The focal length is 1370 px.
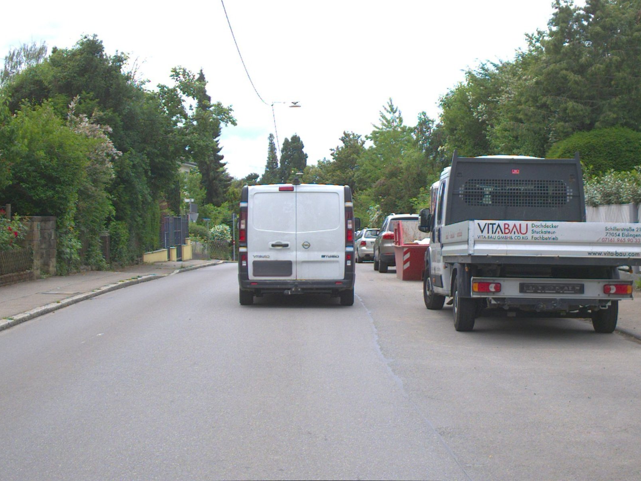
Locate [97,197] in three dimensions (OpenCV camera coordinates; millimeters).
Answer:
(-5873, -1110, 36076)

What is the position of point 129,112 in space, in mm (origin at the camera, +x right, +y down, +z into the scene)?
(-6059, -4050, 43484)

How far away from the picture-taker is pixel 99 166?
35800 mm

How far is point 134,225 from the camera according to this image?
4333cm

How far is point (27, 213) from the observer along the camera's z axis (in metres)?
30.1

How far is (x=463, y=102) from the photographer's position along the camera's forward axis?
146 feet

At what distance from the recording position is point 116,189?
1440 inches

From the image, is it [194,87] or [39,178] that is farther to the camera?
[194,87]

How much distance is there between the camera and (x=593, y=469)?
310 inches

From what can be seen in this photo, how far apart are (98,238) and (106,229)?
910 millimetres

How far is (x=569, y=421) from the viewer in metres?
9.83

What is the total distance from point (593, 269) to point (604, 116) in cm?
1688

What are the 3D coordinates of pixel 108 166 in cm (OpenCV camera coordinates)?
(-567, -197, 3671)

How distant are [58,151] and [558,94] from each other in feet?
40.2

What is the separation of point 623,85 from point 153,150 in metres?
17.1

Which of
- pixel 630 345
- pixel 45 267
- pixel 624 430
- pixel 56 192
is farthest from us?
pixel 56 192

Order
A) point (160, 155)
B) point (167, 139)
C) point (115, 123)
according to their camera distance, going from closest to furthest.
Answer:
point (115, 123), point (160, 155), point (167, 139)

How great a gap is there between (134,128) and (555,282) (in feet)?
95.7

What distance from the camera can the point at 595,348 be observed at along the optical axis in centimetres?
1519

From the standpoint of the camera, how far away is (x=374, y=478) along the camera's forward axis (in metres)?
7.67

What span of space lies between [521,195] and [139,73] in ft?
94.6

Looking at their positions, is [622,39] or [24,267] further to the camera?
[622,39]

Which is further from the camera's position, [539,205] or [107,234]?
[107,234]
